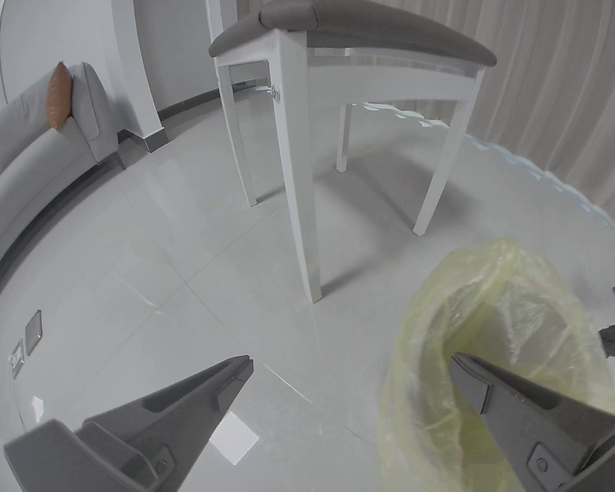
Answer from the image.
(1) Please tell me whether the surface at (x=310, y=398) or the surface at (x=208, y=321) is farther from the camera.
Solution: the surface at (x=208, y=321)
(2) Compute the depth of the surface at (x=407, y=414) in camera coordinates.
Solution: approximately 11.2 centimetres
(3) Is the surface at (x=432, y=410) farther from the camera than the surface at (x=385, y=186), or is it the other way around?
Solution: the surface at (x=385, y=186)
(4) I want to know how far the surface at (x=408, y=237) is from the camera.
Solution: approximately 52.8 centimetres
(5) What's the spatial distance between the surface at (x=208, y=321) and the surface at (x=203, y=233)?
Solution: approximately 26.9 centimetres
